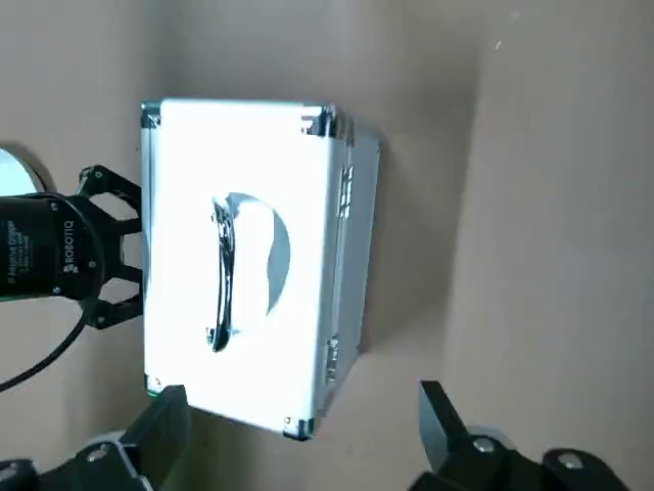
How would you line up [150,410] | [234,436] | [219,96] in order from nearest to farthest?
1. [150,410]
2. [219,96]
3. [234,436]

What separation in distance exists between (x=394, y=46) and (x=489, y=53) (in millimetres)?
87

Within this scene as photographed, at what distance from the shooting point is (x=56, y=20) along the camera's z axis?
0.501m

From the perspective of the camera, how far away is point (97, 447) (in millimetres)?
97

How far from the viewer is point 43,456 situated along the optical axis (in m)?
0.655

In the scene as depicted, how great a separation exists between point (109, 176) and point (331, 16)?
0.260 m

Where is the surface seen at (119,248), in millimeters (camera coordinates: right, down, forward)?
(-173, 1, 325)

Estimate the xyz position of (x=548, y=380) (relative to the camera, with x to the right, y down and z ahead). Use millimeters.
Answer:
(215, 130, 383)

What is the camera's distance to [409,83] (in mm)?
380

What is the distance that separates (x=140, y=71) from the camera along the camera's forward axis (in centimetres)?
47.3

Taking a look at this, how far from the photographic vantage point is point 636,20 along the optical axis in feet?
1.046

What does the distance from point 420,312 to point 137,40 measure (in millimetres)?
455

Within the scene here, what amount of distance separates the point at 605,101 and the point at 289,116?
27.4 cm

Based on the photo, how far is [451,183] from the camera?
0.382 m

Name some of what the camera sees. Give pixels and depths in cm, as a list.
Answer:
- case lid (244,256): 28.6 cm

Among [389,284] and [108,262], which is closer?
[108,262]

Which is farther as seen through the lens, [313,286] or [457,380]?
[457,380]

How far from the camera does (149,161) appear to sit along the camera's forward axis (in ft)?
0.973
